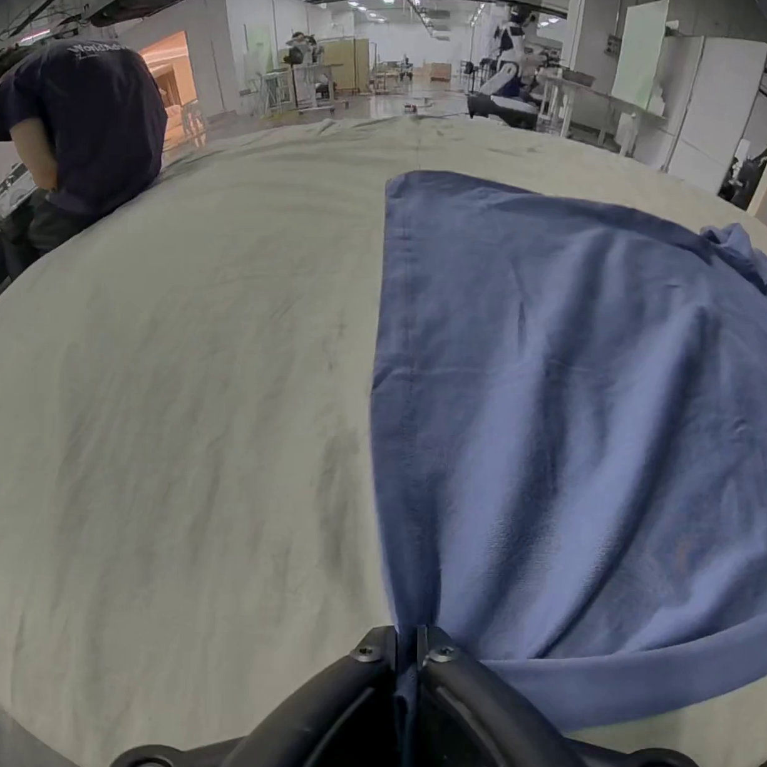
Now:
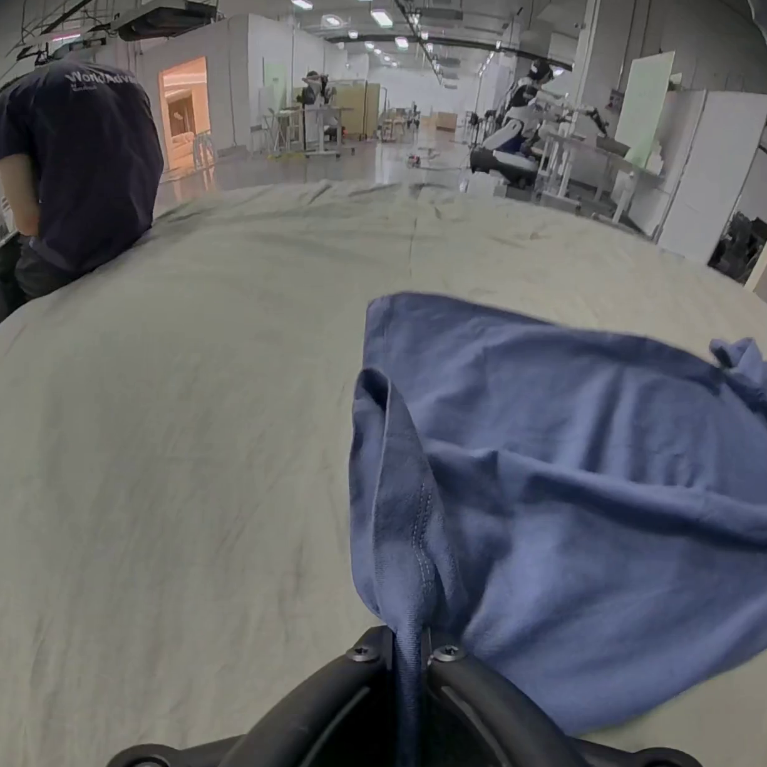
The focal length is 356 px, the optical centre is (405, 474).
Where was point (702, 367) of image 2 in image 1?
[691, 238]
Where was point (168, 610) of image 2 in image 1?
[215, 375]
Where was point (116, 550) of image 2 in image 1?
[166, 350]
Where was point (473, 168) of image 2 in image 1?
[471, 113]
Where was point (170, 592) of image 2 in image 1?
[219, 363]
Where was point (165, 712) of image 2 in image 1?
[200, 459]
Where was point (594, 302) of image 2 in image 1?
[587, 192]
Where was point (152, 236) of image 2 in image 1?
[165, 178]
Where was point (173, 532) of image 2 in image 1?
[223, 325]
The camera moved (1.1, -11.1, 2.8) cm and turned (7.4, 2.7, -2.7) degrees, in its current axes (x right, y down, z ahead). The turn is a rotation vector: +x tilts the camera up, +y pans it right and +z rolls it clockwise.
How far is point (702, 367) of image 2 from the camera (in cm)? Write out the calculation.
Same point in image 1: (691, 238)
Lens distortion: too large to triangulate
Estimated depth: about 29.4 cm
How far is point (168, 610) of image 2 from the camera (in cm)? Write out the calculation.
Same point in image 1: (215, 375)
Lens distortion: too large to triangulate
Estimated depth: about 15.4 cm
